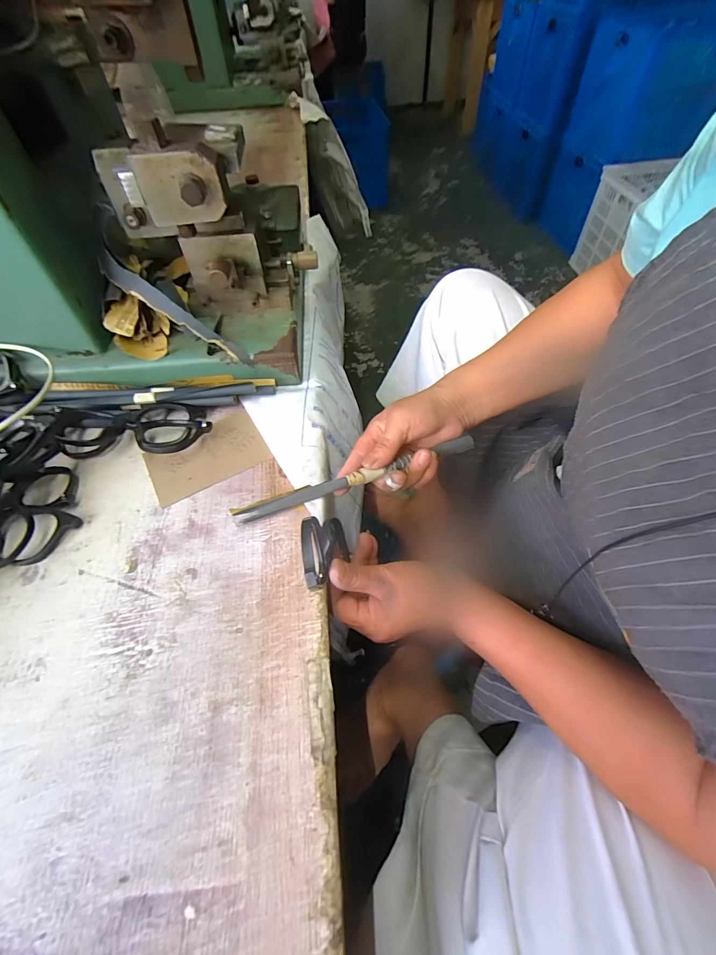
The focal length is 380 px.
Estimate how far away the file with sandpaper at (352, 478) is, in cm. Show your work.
Edge pixels: (233, 519), (474, 441)
Actual size: about 22.2 cm
Size in the image = sqrt((474 - 233)^2 + (519 - 441)^2) = 253 px
Depth = focal length * actual size / size in the image = 380 * 22.2 / 253 = 33.3 cm
